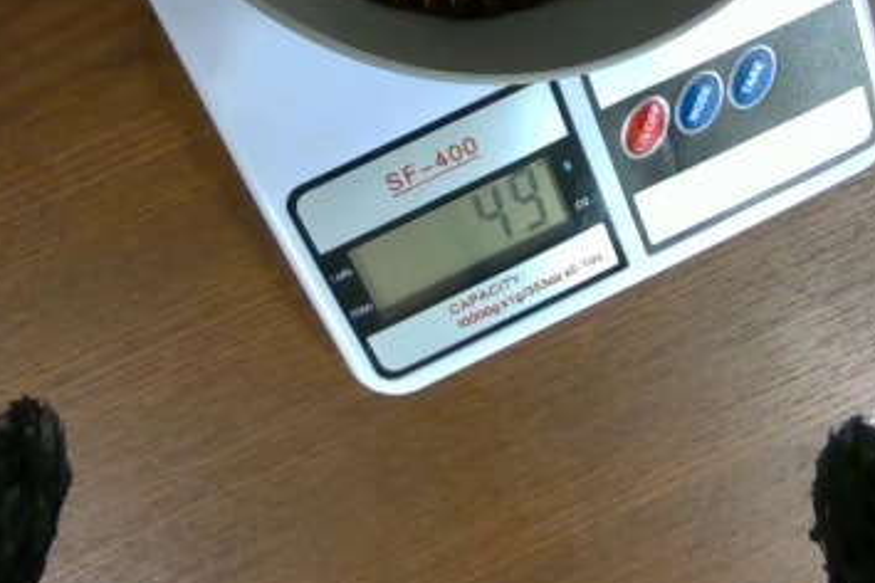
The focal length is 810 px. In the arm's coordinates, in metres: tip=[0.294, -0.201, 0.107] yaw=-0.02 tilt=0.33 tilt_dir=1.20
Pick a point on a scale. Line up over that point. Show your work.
Scale: at (473, 203)
Where the gripper would land: (403, 258)
Gap right in the picture ~ 0.017 m
Gap up in the picture ~ 0.013 m
Picture right, in the arm's axes = (cos(yaw), sin(yaw)) = (cos(-0.02), sin(-0.02)) = (1.000, -0.020)
Picture up, in the arm's axes = (-sin(yaw), cos(yaw)) = (0.020, 1.000)
Move = gap right * picture right + gap up * picture up = 0.017 * (1.000, -0.020) + 0.013 * (0.020, 1.000) = (0.017, 0.013) m
Goal = tip + move = (0.294, -0.201) + (0.017, 0.013) = (0.311, -0.188) m
Length of the move = sqrt(0.017**2 + 0.013**2) = 0.021 m
Lined up before moving (within 0.02 m)? 0.021 >= 0.02, so no
